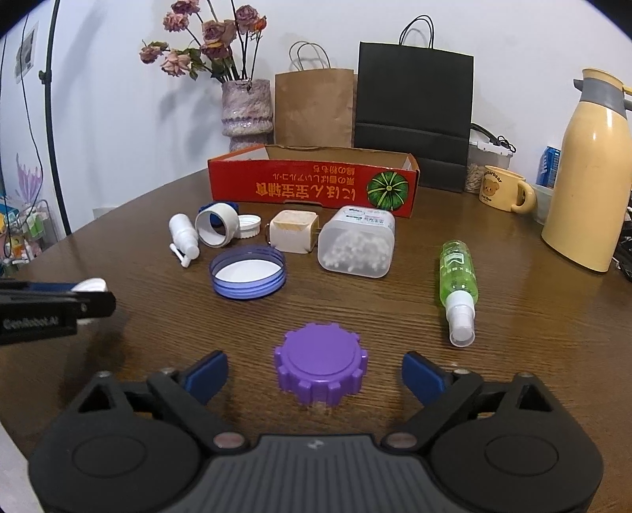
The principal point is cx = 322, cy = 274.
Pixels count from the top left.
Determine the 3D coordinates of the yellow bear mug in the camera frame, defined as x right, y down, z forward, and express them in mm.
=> (370, -192, 474)
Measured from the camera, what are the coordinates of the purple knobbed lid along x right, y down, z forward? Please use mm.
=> (2, 42, 155)
